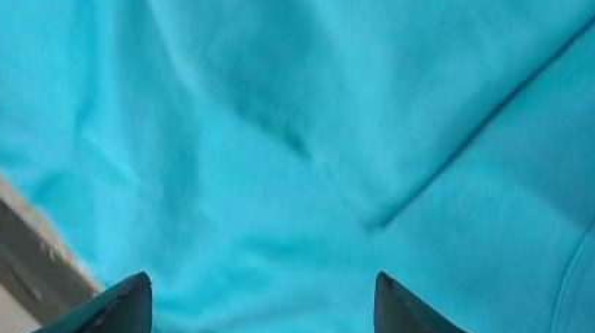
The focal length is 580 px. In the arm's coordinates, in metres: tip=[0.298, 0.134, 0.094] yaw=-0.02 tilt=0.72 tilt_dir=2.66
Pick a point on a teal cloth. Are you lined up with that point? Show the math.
Teal cloth: pixel (284, 85)
Going straight down, the gripper lands at: (399, 179)
Offset right in the picture: about -0.047 m
Offset up in the picture: about 0.024 m
Picture right, in the arm's axes = (cos(yaw), sin(yaw)) = (cos(-0.02), sin(-0.02)) = (1.000, -0.020)
Picture up, in the arm's axes = (-sin(yaw), cos(yaw)) = (0.020, 1.000)
Move = offset right * picture right + offset up * picture up = -0.047 * (1.000, -0.020) + 0.024 * (0.020, 1.000) = (-0.047, 0.025) m
New position = tip + move = (0.298, 0.134) + (-0.047, 0.025) = (0.251, 0.159) m
Distance to move = sqrt((-0.047)^2 + 0.025^2) = 0.053 m
Lined up (within 0.02 m)? 0.053 >= 0.02, so no
